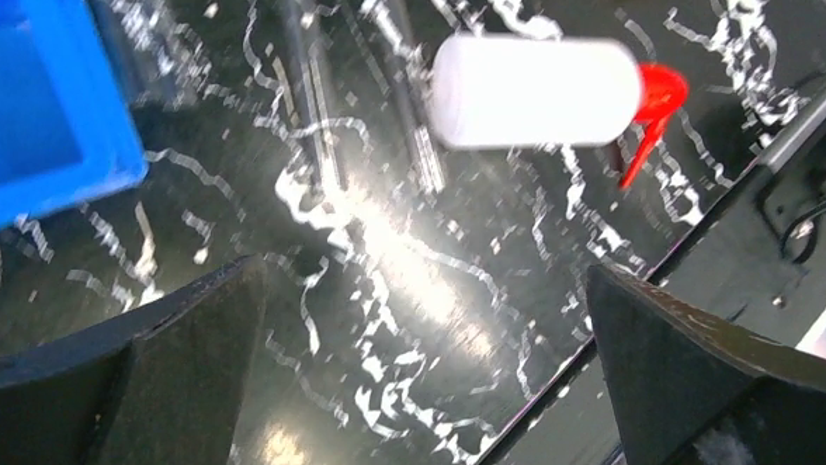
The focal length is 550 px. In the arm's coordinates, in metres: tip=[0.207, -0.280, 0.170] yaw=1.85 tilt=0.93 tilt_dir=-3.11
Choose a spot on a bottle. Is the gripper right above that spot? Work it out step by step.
Bottle: at (505, 90)
Where the gripper would land: (340, 243)
Offset right in the picture ≈ 0.074 m
Offset up in the picture ≈ 0.080 m
Picture right, in the arm's axes = (cos(yaw), sin(yaw)) = (cos(1.85), sin(1.85)) = (-0.276, 0.961)
Picture up, in the arm's axes = (-sin(yaw), cos(yaw)) = (-0.961, -0.276)
Move = offset right × picture right + offset up × picture up = 0.074 × (-0.276, 0.961) + 0.080 × (-0.961, -0.276) = (-0.097, 0.049) m
Goal = tip + move = (0.207, -0.280) + (-0.097, 0.049) = (0.110, -0.231) m
Length of the move = √((-0.097)² + 0.049²) = 0.109 m
Lined up (within 0.02 m)? 0.109 ≥ 0.02, so no
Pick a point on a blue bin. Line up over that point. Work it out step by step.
Blue bin: at (61, 136)
Where the gripper would land: (340, 243)
Offset right in the picture ≈ -0.133 m
Offset up in the picture ≈ 0.051 m
Picture right, in the arm's axes = (cos(yaw), sin(yaw)) = (cos(1.85), sin(1.85)) = (-0.276, 0.961)
Picture up, in the arm's axes = (-sin(yaw), cos(yaw)) = (-0.961, -0.276)
Move = offset right × picture right + offset up × picture up = -0.133 × (-0.276, 0.961) + 0.051 × (-0.961, -0.276) = (-0.012, -0.142) m
Goal = tip + move = (0.207, -0.280) + (-0.012, -0.142) = (0.195, -0.422) m
Length of the move = √((-0.012)² + (-0.142)²) = 0.143 m
Already lined up (within 0.02 m)? 0.143 ≥ 0.02, so no
